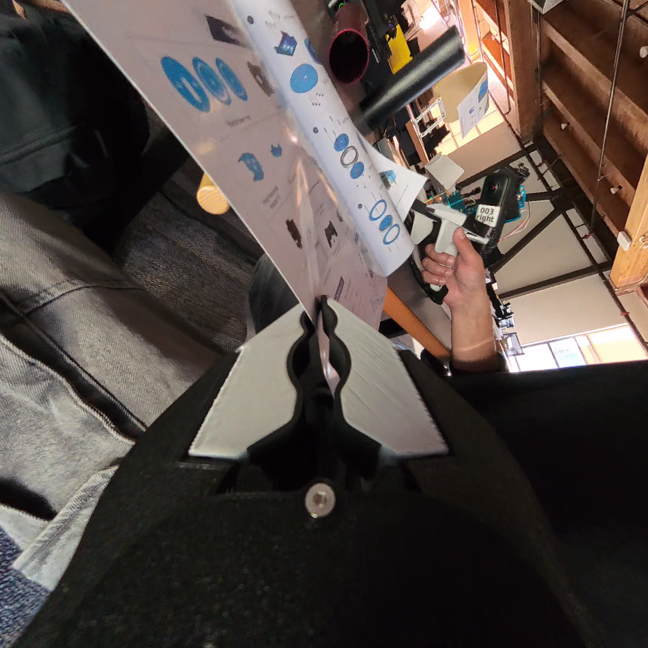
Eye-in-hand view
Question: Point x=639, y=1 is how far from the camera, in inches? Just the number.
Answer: 121.3

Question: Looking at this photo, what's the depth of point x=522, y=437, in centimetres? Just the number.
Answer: 25.3

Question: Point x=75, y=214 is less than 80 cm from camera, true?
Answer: yep

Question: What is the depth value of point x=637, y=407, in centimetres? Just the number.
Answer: 23.4

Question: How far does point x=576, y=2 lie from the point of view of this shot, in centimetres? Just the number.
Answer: 455.4

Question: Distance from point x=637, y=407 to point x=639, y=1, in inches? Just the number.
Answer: 226.0

